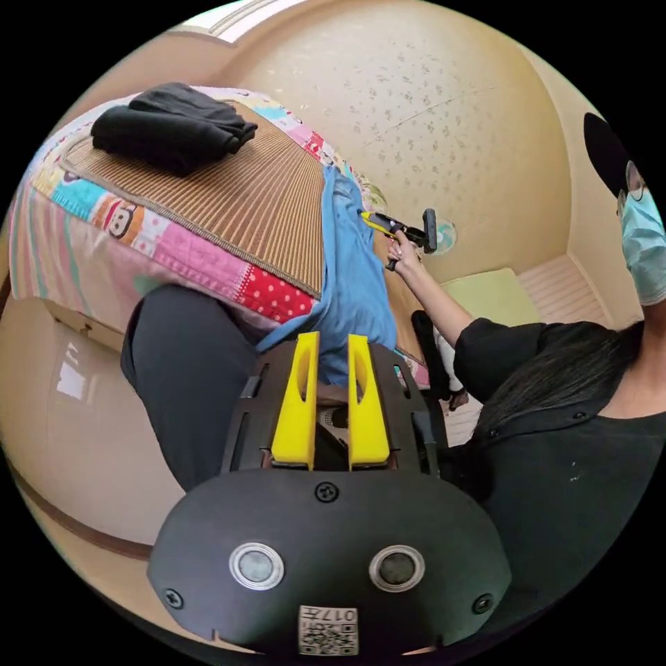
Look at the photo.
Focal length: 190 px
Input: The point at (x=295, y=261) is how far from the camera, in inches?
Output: Roughly 12.4 inches
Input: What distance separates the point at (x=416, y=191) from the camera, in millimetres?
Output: Roughly 1287 millimetres
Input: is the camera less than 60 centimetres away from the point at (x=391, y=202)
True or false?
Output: False
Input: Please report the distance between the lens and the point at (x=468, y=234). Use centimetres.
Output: Roughly 159.0 centimetres
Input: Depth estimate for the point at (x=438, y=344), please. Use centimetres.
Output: Roughly 63.9 centimetres
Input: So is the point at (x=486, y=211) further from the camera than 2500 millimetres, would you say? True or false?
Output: False
